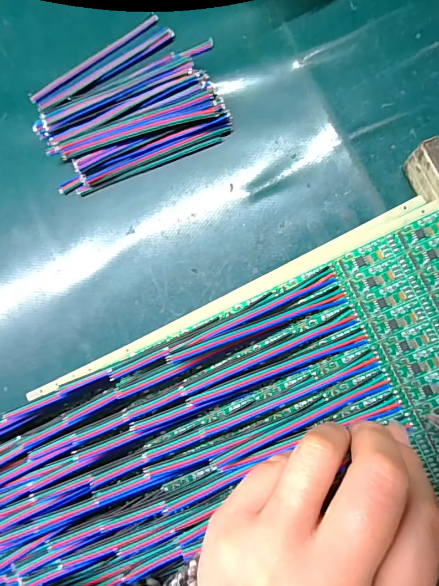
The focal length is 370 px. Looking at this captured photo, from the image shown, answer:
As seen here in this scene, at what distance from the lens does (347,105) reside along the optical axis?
0.215m

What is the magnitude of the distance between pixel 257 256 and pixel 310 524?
0.446 feet

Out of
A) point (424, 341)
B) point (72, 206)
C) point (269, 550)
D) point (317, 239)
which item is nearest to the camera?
point (269, 550)

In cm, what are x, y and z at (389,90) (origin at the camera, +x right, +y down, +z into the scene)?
(9.9, -11.8, 21.3)

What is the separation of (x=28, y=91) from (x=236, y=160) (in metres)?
0.150

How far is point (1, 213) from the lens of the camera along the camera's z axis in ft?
0.795

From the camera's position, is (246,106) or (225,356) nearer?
(225,356)

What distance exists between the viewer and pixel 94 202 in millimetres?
236

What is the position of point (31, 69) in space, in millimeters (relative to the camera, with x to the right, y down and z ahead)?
(-126, -150, 246)

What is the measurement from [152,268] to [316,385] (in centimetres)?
11.7

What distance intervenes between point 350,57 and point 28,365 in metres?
0.271

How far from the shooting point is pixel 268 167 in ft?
0.720

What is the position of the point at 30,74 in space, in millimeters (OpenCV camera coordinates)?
(-127, -146, 245)

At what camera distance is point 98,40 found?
0.792 ft

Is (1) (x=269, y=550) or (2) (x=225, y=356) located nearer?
(1) (x=269, y=550)

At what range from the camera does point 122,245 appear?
0.230 metres

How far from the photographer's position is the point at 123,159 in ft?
0.746

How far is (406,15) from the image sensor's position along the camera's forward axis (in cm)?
21.4

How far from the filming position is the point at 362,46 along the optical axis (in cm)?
21.6

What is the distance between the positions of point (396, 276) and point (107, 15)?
0.804 feet

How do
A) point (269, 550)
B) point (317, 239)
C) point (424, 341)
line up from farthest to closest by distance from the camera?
point (317, 239)
point (424, 341)
point (269, 550)

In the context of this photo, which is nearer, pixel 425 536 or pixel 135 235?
pixel 425 536

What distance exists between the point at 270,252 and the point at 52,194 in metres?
0.147
